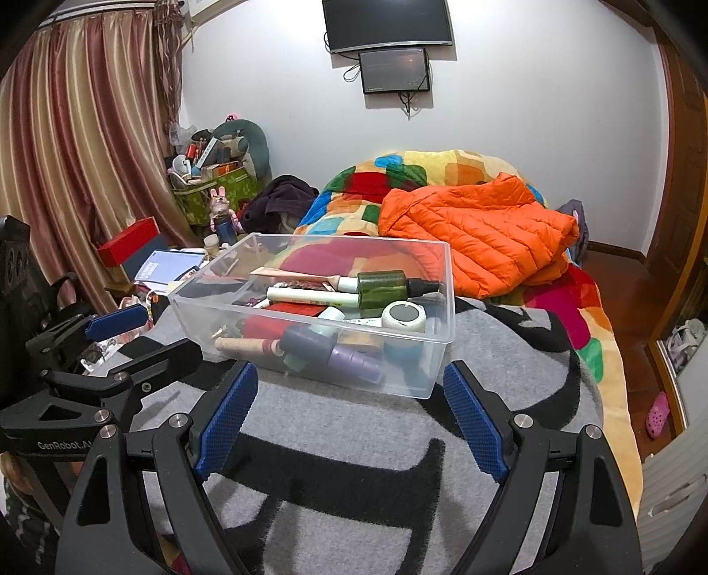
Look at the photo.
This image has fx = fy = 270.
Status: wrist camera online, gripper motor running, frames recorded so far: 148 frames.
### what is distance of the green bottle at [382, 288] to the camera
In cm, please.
About 29.4 centimetres

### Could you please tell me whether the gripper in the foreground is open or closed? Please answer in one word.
Open

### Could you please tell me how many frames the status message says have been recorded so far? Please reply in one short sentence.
The status message says 148 frames have been recorded so far.

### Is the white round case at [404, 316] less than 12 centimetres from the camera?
No

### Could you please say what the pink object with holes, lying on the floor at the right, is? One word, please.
Shoe

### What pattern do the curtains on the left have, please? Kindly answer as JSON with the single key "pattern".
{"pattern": "striped"}

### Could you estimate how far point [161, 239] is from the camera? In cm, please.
About 101.1 centimetres

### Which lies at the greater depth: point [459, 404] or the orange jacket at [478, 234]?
The orange jacket at [478, 234]

